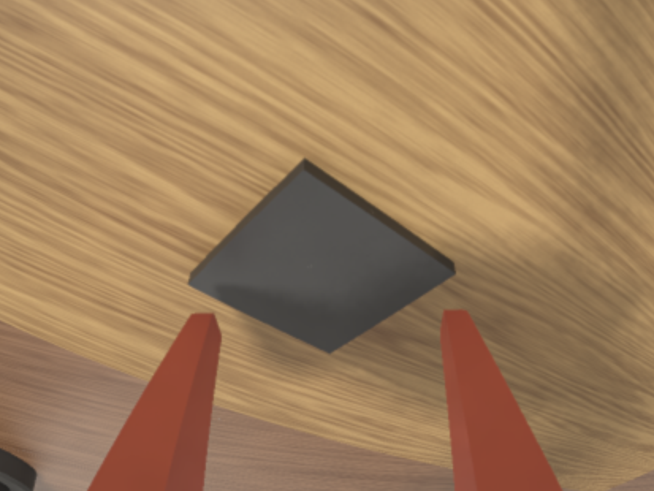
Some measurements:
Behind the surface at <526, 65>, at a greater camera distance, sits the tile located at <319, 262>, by 4 cm.
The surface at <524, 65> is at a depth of 11 cm.
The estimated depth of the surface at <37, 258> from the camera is 16 cm.
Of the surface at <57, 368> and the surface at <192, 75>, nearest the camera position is the surface at <192, 75>.
